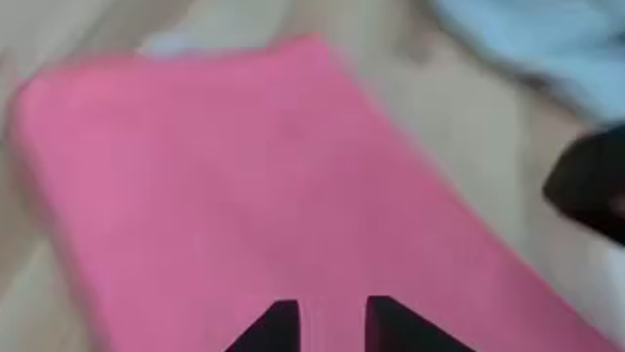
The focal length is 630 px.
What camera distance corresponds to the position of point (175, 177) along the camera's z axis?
215 millimetres

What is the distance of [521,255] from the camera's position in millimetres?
267

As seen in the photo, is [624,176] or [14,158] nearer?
[624,176]

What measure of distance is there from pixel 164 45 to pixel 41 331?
159 mm

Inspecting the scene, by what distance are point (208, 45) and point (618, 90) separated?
229mm

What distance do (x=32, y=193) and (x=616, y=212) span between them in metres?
0.194

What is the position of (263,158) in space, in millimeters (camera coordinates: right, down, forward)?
(-19, -6, 233)

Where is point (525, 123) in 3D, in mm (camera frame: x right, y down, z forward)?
(111, -27, 339)

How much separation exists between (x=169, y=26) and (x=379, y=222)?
0.155 m

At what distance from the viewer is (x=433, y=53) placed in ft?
1.189

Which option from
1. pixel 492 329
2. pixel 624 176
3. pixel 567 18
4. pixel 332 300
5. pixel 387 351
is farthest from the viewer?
pixel 567 18

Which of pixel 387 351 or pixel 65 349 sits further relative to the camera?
pixel 65 349

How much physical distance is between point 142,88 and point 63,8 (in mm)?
95

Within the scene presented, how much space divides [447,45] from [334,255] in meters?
0.201

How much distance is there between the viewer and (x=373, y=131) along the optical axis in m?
0.267

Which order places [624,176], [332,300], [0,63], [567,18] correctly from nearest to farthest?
1. [624,176]
2. [332,300]
3. [0,63]
4. [567,18]

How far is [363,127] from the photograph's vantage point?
266mm

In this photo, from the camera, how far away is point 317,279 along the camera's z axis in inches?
8.00

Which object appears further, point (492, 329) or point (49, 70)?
point (49, 70)

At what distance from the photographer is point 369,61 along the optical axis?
1.111ft

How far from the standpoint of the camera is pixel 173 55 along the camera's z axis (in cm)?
29.8

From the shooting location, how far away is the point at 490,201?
288mm

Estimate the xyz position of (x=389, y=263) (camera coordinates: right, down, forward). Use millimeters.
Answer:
(26, 31, 221)
